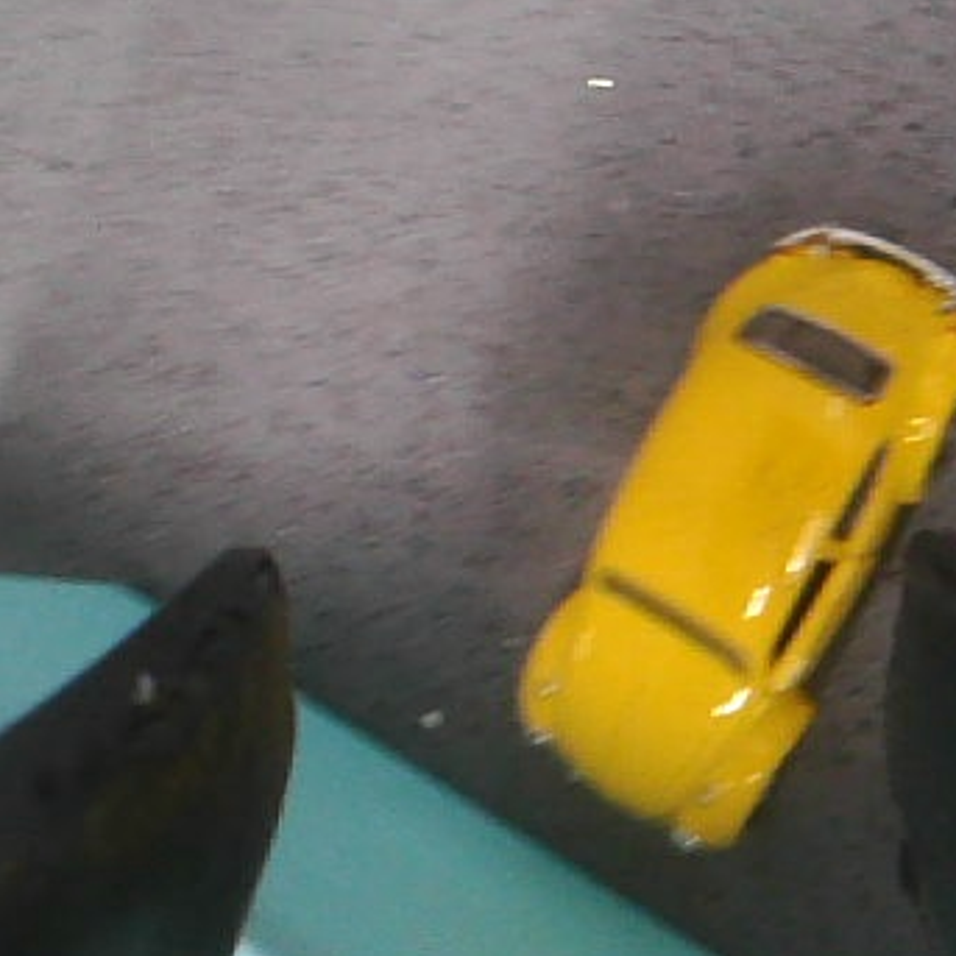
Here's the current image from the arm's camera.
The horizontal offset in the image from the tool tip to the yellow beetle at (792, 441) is 36 mm right.
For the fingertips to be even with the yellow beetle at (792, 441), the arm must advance 97 mm.
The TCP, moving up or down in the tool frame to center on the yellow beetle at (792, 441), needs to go 22 mm down.
